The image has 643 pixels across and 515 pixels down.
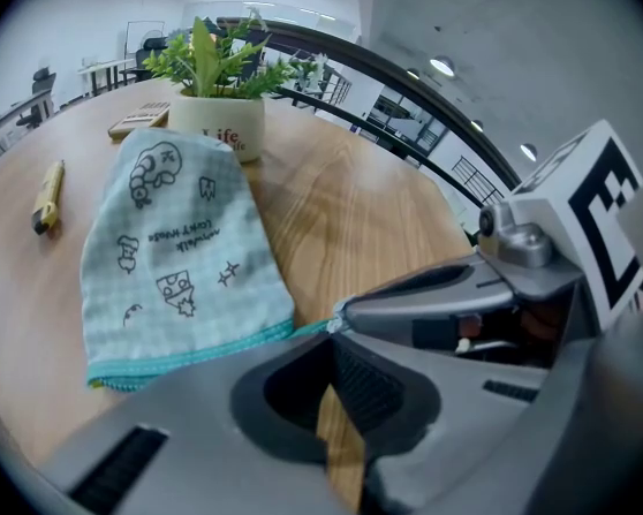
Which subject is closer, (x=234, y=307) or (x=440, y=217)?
(x=234, y=307)

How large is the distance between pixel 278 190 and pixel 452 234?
35.1 cm

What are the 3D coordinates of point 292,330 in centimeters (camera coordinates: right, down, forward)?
(-1.9, 4.6, 10.5)

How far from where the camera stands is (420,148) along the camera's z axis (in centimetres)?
451.5

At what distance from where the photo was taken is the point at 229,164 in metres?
0.118

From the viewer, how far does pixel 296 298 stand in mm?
126

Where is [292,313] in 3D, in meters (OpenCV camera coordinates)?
(-0.019, 0.036, 0.108)

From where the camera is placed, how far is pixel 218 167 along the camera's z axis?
10.9cm

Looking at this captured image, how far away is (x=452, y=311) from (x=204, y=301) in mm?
131

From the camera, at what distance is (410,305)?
0.086 m

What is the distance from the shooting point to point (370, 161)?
356 mm

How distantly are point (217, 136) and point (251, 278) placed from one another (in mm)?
156

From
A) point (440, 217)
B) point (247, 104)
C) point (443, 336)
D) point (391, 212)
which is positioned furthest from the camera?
point (440, 217)

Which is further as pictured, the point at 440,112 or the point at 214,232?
the point at 440,112

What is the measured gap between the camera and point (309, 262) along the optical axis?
0.149 m

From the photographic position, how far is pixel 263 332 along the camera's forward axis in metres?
0.095

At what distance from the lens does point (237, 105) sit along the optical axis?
13.4 centimetres

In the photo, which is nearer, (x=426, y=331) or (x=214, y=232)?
(x=426, y=331)

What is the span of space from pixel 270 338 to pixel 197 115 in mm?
206

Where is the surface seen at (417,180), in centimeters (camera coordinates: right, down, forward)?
(27.8, -22.3, 43.2)

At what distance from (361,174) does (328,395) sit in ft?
1.056

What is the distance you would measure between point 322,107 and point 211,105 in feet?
1.785

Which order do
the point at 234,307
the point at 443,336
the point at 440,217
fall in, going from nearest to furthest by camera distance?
the point at 443,336, the point at 234,307, the point at 440,217
